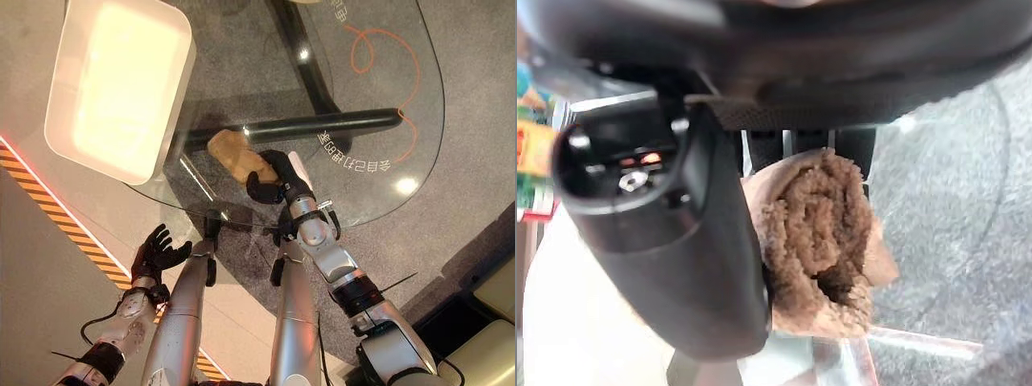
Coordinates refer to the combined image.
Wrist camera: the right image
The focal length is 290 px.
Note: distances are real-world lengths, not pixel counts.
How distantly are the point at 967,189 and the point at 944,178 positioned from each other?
0.131ft

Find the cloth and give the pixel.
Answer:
(822, 243)

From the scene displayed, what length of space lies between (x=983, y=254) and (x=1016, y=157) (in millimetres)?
153

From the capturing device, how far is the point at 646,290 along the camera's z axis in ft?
0.229

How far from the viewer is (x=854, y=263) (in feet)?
0.360

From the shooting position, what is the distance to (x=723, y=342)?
0.087m

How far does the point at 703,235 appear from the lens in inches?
2.54

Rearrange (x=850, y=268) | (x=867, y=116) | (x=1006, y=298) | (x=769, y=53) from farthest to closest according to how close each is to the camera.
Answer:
(x=1006, y=298)
(x=850, y=268)
(x=867, y=116)
(x=769, y=53)

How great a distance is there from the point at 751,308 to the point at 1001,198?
1.632 ft

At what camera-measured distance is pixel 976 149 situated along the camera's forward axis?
18.20 inches

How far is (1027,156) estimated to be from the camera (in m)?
0.416

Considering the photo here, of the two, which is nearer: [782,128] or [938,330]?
[782,128]

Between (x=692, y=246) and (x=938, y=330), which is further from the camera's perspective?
(x=938, y=330)

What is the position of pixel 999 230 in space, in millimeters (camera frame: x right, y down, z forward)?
(344, 58, 431)

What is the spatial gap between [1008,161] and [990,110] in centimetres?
8.4

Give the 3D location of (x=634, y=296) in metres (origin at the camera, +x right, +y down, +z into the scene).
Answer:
(-0.035, 0.026, 0.072)

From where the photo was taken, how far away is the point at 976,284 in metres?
0.440

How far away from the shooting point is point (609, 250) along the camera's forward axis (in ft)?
0.202
